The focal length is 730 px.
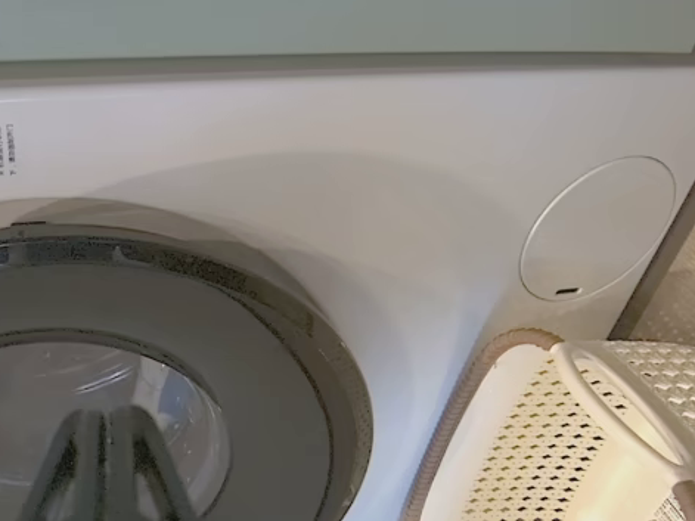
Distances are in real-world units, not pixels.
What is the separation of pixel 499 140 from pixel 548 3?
0.076 m

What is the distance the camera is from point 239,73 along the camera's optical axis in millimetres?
384

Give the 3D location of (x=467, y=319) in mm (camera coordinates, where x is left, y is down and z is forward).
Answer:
(-79, 43, 554)

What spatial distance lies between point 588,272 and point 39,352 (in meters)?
0.385

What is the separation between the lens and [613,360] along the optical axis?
495 mm

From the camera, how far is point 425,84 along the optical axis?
431 millimetres

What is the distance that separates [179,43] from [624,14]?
0.249 metres

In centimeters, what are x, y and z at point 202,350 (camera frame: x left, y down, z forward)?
(8.4, 5.3, 42.4)

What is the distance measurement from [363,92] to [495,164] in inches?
4.23

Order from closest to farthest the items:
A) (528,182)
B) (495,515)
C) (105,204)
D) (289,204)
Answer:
(105,204) < (289,204) < (528,182) < (495,515)

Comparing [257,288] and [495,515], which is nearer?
[257,288]

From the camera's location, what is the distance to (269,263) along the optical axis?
452 mm

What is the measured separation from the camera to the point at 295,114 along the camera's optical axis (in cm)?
40.6

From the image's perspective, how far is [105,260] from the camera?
0.349m

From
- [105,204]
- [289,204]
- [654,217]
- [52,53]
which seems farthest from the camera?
[654,217]

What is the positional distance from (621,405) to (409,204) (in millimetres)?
166

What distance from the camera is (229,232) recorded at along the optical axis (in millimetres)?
430

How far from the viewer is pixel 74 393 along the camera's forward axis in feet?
1.538

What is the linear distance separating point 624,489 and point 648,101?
0.315 m

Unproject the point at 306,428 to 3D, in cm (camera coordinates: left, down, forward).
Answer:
(2.7, 11.4, 49.3)

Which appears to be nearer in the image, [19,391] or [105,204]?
[105,204]

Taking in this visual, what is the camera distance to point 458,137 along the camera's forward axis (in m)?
0.460

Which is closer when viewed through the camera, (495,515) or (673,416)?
(673,416)
